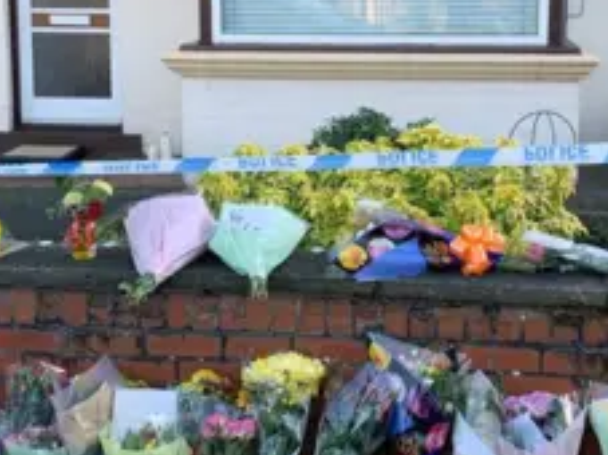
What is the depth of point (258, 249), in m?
3.19
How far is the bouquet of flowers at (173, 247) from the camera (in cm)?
321.3
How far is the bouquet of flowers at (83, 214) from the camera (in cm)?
342.3
